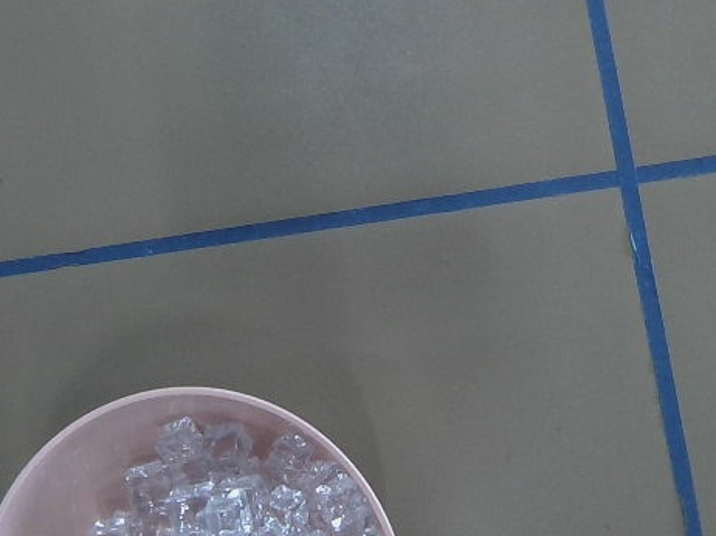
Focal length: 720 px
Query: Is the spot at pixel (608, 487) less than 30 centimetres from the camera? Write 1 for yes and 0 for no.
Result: 0
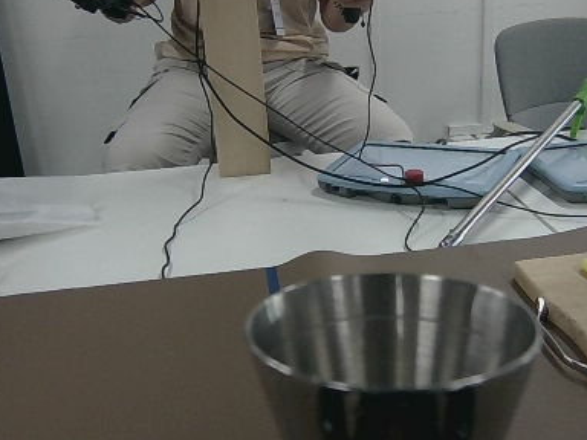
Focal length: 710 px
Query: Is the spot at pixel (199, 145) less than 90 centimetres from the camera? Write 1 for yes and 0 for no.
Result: 0
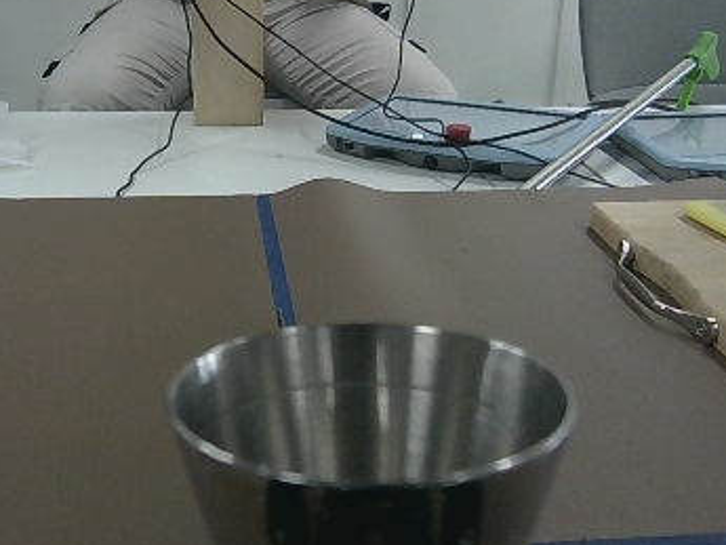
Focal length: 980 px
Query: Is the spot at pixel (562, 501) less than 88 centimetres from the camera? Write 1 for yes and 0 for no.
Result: 1
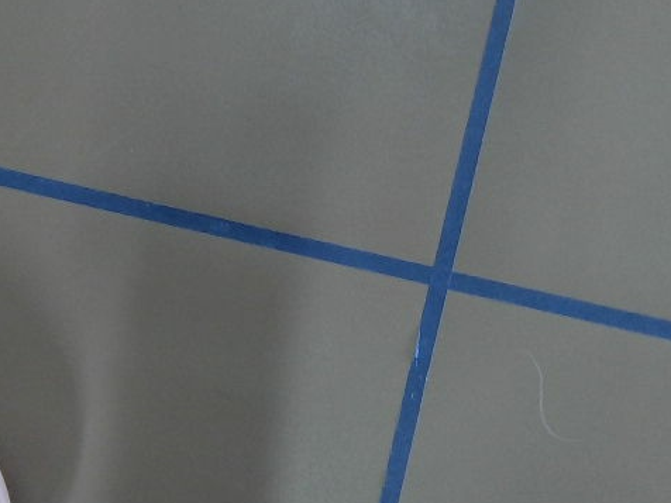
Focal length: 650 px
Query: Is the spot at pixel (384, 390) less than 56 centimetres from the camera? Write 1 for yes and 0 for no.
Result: 1
